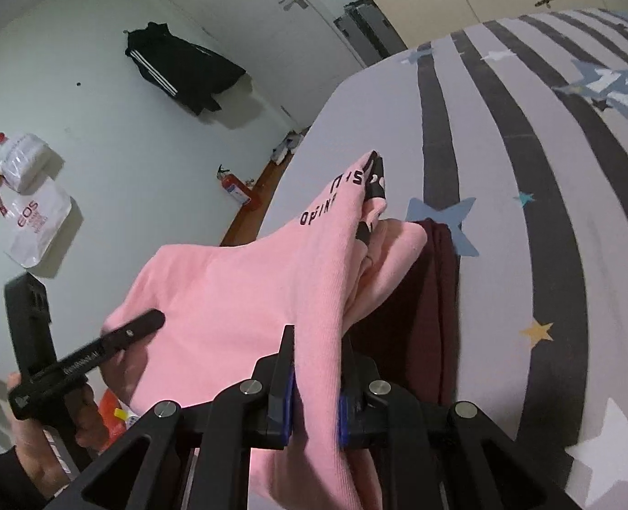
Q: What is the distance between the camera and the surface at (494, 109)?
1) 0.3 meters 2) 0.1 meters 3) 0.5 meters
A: 1
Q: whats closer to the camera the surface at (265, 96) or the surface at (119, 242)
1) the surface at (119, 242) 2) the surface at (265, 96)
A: 1
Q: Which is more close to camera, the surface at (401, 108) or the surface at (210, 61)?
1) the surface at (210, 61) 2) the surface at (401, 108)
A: 2
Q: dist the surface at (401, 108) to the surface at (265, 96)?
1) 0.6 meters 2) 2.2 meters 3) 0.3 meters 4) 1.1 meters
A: 2
